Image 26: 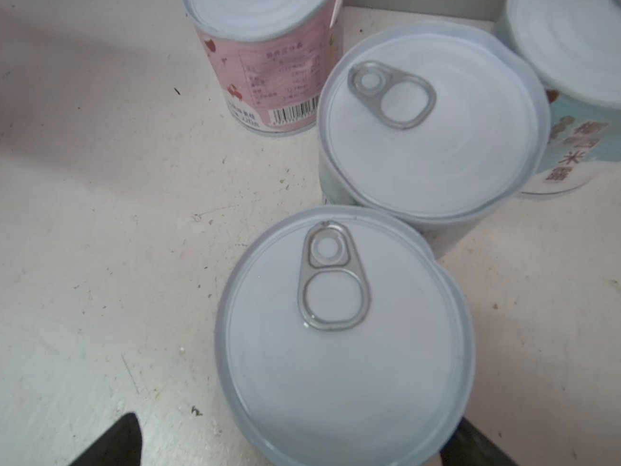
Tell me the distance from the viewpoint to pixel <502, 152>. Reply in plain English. Looks like 11.0 centimetres.
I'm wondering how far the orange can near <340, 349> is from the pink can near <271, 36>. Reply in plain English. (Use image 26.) It comes to 11.6 centimetres.
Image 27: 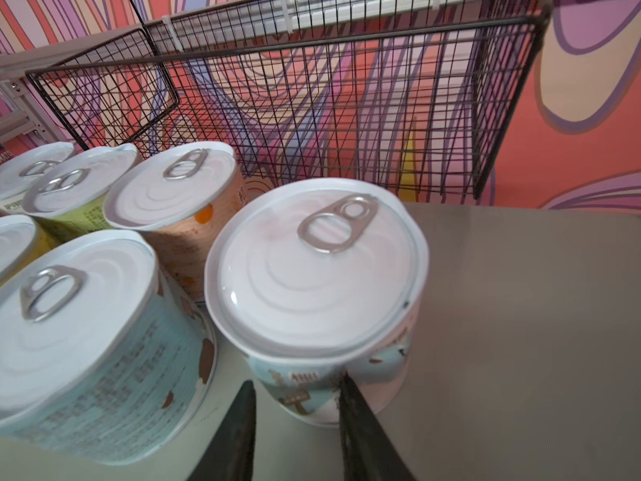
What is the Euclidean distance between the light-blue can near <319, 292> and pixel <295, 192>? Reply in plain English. My estimate is 4.6 centimetres.
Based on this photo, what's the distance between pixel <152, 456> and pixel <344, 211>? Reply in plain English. Just about 12.8 centimetres.
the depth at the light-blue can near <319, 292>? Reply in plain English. It's roughly 8.2 centimetres from the lens.
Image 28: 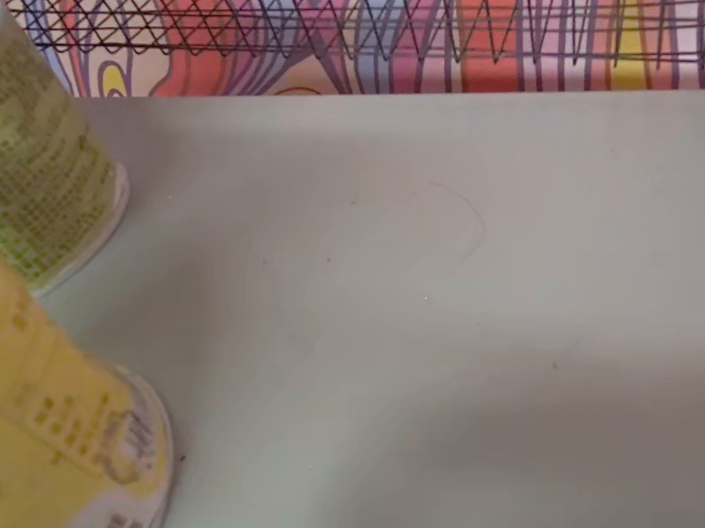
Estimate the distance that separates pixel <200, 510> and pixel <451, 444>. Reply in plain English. Roughly 5.5 centimetres.
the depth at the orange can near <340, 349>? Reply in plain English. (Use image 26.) Looks like 9.4 centimetres.
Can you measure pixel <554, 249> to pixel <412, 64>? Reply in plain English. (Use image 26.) It's about 10.5 centimetres.
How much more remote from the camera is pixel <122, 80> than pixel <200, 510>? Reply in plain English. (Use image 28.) Looks like 42.5 centimetres.
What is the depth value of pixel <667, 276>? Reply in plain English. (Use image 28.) Close to 13.5 centimetres.
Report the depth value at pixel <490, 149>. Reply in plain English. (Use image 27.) 15.3 centimetres.
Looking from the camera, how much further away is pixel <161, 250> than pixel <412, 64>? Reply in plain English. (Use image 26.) Pixel <161, 250> sits 4.9 centimetres further back.
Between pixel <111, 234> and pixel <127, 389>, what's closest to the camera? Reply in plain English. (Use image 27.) Pixel <127, 389> is nearer.
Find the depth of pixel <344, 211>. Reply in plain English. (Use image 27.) Pixel <344, 211> sits about 10.1 centimetres away.
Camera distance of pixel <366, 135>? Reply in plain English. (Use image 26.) Maybe 11.7 centimetres.
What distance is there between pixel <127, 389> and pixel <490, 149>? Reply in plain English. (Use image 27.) Somewhere around 19.4 centimetres.
